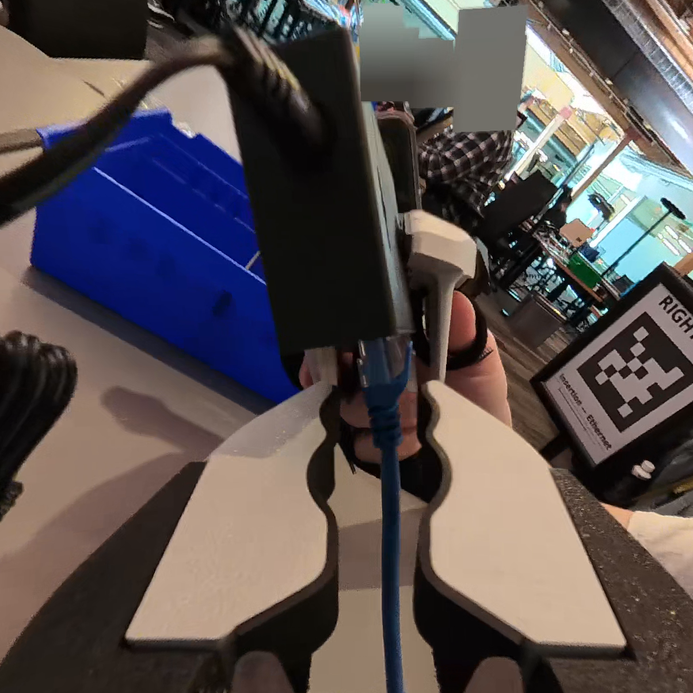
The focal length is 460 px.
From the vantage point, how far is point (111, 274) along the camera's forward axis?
38.1 cm

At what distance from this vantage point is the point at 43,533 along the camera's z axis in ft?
0.791

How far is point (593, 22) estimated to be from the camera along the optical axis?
17.171 feet

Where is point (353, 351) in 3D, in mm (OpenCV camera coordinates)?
(4, 5, 181)

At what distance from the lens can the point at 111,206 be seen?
35.0 centimetres

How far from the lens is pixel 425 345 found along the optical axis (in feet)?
0.660

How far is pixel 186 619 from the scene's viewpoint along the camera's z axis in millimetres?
61

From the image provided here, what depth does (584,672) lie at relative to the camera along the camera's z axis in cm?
5.1

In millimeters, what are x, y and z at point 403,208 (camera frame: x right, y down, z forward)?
(34, -71, 268)

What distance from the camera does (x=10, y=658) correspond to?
0.058m

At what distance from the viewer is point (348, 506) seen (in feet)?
1.253
